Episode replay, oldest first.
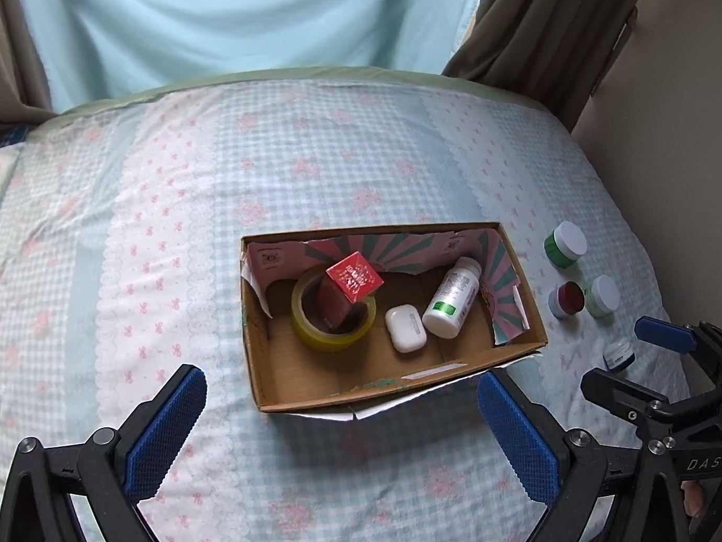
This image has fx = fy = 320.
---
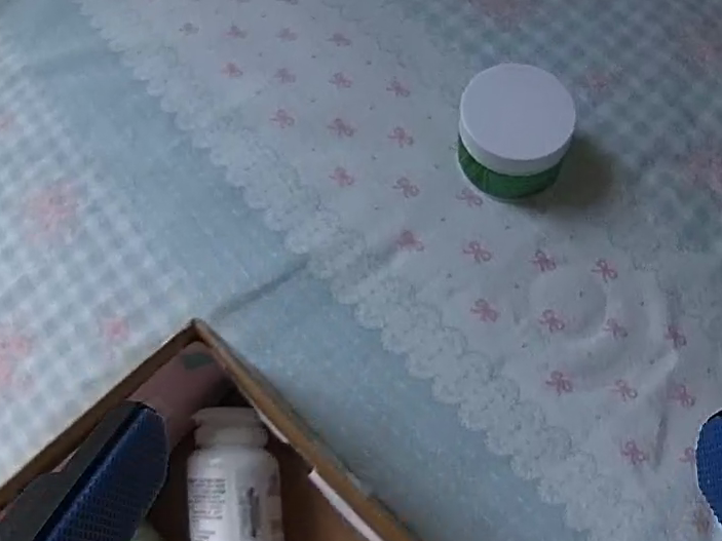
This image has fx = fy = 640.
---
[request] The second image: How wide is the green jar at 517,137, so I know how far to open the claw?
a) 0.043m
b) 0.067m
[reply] b)
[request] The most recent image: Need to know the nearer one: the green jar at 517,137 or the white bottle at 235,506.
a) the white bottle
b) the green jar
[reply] a)
